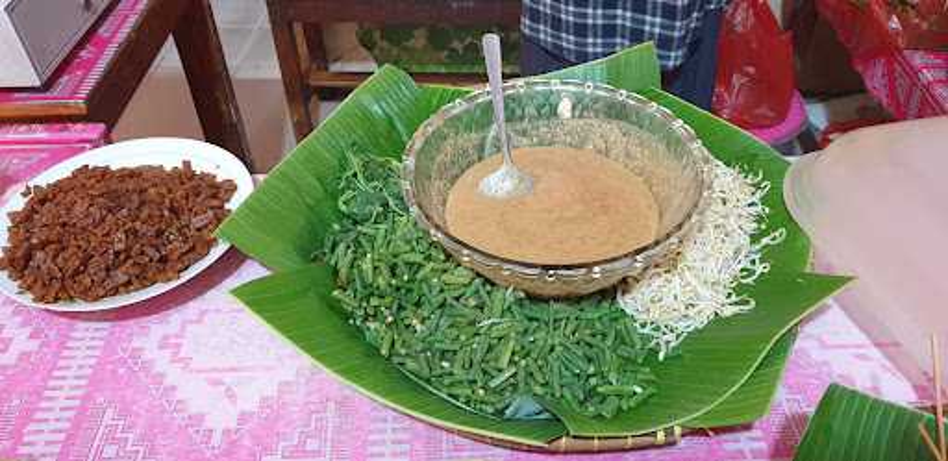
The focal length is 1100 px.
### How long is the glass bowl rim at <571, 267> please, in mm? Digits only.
223

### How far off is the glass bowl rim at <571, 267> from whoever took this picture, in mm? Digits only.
750

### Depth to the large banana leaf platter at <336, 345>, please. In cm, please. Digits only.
76.6

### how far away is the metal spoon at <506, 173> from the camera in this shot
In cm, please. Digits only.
84.2

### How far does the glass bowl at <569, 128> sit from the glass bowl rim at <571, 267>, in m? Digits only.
0.174

